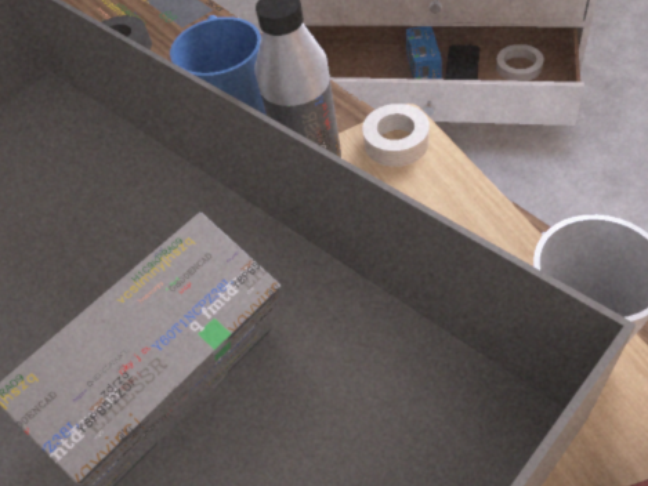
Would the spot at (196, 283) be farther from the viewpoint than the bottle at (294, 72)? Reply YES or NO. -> NO
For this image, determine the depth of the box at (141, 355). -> 35.1 centimeters
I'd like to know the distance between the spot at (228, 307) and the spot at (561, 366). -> 19.4 centimeters
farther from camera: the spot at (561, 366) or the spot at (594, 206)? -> The spot at (594, 206)
